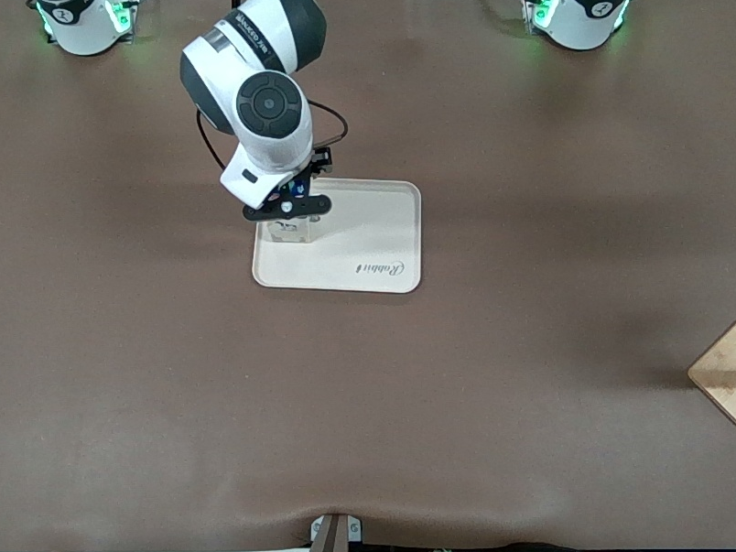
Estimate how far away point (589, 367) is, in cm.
103.8
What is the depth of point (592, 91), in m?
1.227
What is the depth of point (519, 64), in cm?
126.0
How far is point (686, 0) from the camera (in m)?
1.312
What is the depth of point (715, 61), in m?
1.256
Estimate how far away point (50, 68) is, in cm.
128.0
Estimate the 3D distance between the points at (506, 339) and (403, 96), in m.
0.524
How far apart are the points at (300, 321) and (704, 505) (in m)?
0.714
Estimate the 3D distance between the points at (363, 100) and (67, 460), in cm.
85.3
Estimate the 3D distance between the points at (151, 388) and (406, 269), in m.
0.495
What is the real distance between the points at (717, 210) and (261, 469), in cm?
95.8
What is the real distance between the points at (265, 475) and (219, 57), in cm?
67.4
